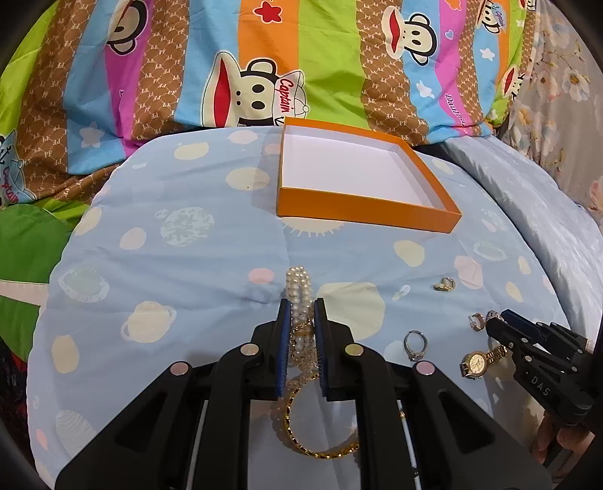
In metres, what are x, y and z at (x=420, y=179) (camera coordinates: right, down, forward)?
(0.176, -0.095, 0.302)

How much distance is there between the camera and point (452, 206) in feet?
0.795

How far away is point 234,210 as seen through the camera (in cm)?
21.4

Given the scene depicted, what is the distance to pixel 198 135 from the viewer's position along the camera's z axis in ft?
1.054

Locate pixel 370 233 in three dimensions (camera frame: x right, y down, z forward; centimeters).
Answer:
(6.6, -1.0, 21.6)

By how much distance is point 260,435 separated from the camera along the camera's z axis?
9.8 cm

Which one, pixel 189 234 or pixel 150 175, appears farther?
pixel 150 175

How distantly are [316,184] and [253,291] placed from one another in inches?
5.96

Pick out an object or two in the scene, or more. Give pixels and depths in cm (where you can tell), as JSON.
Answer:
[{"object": "striped cartoon blanket", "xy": [264, 64], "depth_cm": 35.4}, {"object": "gold bangle", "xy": [320, 426]}, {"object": "pearl bracelet", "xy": [298, 280]}, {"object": "empty orange box", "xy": [357, 174], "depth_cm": 29.1}]

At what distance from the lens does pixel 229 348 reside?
13.1 cm

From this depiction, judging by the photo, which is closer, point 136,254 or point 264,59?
point 136,254

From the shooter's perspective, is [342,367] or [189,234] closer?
[342,367]

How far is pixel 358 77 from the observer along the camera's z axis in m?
0.401

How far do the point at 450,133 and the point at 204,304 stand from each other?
0.627 metres

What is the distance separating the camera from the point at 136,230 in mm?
180

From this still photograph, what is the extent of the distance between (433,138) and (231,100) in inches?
17.68

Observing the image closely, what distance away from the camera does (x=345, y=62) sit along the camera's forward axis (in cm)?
38.5

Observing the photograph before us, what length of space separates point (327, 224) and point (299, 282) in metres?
0.091
